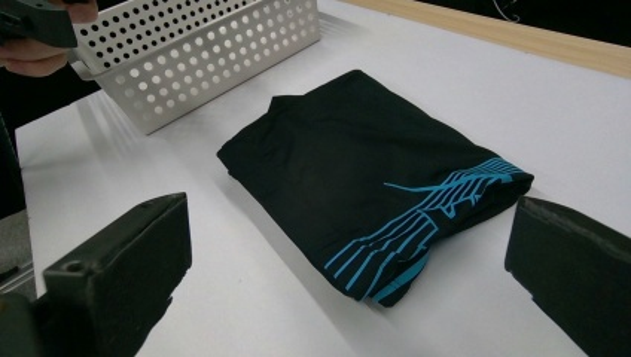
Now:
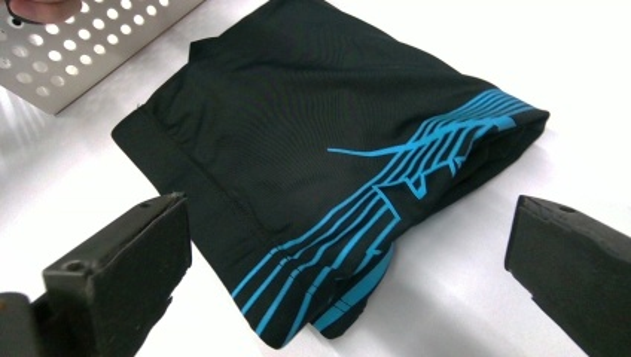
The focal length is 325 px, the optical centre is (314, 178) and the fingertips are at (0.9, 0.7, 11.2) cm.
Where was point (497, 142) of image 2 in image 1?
[500, 190]
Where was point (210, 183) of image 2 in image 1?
[299, 197]
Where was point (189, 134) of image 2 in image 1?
[279, 162]
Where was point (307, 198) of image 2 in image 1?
[371, 213]
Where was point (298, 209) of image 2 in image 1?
[366, 218]
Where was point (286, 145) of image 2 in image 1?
[353, 177]
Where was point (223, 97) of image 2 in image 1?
[305, 139]
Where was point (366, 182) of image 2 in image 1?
[412, 206]
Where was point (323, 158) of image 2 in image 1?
[381, 188]
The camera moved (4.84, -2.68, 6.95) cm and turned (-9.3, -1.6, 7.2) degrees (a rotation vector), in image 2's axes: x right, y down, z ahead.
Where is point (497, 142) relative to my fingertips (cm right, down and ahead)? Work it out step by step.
In image 1: (500, 190)
Lens distortion: small
Corrected for the turn = (500, 190) rotated by (9.3, 1.6, -7.2) degrees = (511, 112)
Disparity in y = 112 - 142 = -30 px
Pixels from centre = 112 - 178 = -66 px
Depth = (focal length * move down - pixels from centre * move ahead) / disparity = (325 * (-2.68) - (-66) * 6.95) / (-30) = (-871 - (-458.7)) / (-30) = -412.3 / (-30) = 13.7 cm
Right of the camera = (x - centre x) * depth / focal length = (497 - 314) * 13.7 / 325 = 7.7 cm
Down from the camera = (y - centre y) * depth / focal length = (142 - 178) * 13.7 / 325 = -1.5 cm
From the fingertips = (right, down, depth) - fingertips = (7.7, -1.5, 13.7) - (0.9, 0.7, 11.2) = (6.8, -2.2, 2.5) cm
Would closing now pinch that exact spot? no
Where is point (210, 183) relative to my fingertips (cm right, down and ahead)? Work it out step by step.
In image 1: (299, 197)
Lens distortion: small
Corrected for the turn = (299, 197) rotated by (9.3, 1.6, -7.2) degrees = (307, 145)
Disparity in x = 307 - 210 = 97 px
Pixels from centre = 307 - 314 = -7 px
Depth = (focal length * move right - pixels from centre * move ahead) / disparity = (325 * 4.84 - (-7) * 6.95) / 97 = (1573 - (-48.65)) / 97 = 1621.65 / 97 = 16.7 cm
Right of the camera = (x - centre x) * depth / focal length = (210 - 314) * 16.7 / 325 = -5.3 cm
Down from the camera = (y - centre y) * depth / focal length = (183 - 178) * 16.7 / 325 = 0.3 cm
From the fingertips = (right, down, depth) - fingertips = (-5.3, 0.3, 16.7) - (0.9, 0.7, 11.2) = (-6.2, -0.4, 5.5) cm
Would closing now pinch that exact spot? no
